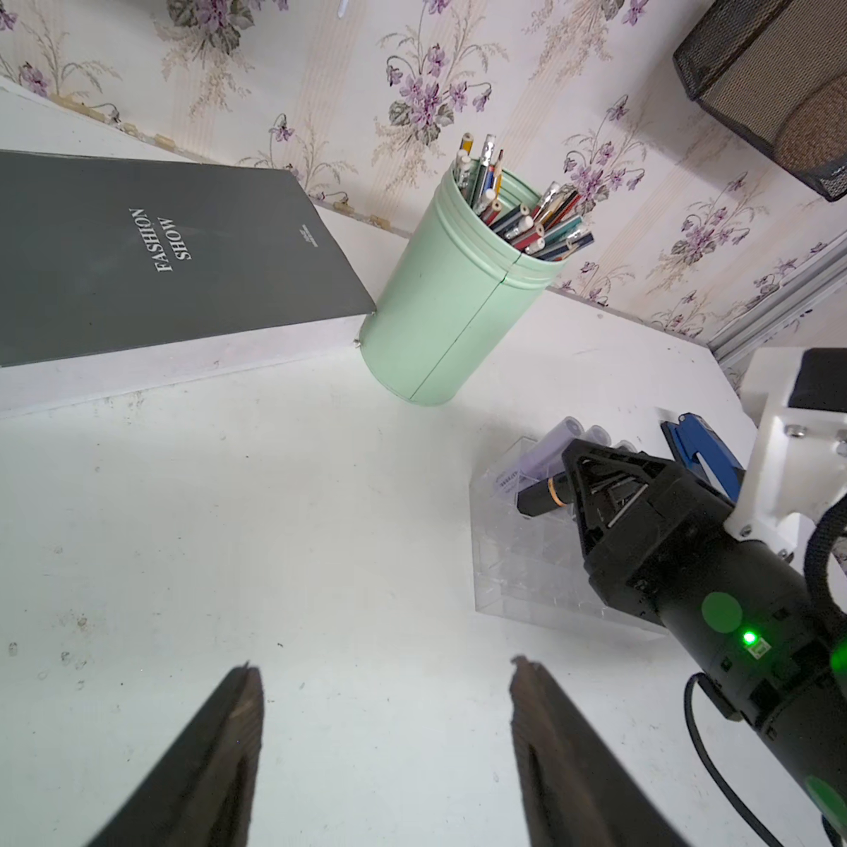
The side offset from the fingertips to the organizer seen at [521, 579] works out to 9.9 centimeters to the right.
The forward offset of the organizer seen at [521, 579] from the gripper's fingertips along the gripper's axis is 20.8 centimeters.
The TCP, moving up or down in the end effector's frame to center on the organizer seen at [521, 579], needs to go 17.9 centimeters down.
